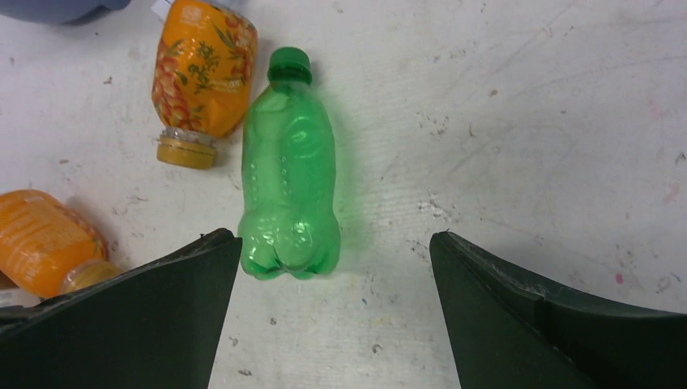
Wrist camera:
Is the green bottle located at (289, 234) located at the right of the gripper, in this picture? (yes/no) no
After a 1.1 cm push forward along its pointing axis, is the end effector still shy of the green bottle located at (289, 234)? (yes/no) yes
How far past the fingertips, in the pointing direction, is the orange bottle located at (53, 250)? 5.8 cm
